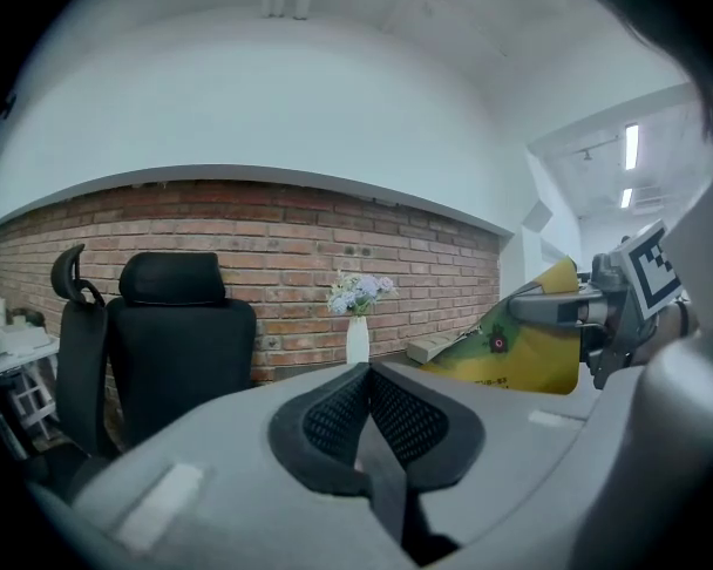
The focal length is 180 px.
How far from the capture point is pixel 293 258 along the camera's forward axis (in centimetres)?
62.6

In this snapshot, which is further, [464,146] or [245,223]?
[464,146]

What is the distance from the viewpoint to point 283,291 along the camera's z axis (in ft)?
2.016

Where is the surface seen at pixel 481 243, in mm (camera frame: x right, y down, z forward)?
(819, -271, 989)

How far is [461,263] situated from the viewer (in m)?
0.915

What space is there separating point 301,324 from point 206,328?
1.035 feet

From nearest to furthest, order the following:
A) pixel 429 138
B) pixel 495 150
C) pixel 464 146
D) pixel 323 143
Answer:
pixel 323 143
pixel 429 138
pixel 464 146
pixel 495 150

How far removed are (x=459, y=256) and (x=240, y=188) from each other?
43.30 inches

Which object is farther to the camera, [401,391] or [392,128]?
[392,128]

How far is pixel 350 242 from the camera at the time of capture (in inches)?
27.40

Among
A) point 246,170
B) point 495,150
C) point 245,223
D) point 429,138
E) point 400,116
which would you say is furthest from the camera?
point 495,150

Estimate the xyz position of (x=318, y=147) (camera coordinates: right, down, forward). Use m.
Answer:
(-0.136, -0.468, 0.504)

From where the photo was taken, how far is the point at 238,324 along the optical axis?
497 mm

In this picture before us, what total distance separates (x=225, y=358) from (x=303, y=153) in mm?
688

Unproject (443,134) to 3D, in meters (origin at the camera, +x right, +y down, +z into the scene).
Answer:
(0.461, -0.813, 0.705)

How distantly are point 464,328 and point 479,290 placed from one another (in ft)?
0.879

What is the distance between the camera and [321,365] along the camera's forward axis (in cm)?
64.4

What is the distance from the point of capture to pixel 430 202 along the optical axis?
677 mm

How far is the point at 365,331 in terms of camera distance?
542 millimetres

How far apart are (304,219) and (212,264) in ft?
1.146

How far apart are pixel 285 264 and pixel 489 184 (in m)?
1.229

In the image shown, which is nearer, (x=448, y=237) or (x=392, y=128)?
(x=392, y=128)

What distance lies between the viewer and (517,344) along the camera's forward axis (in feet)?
0.511
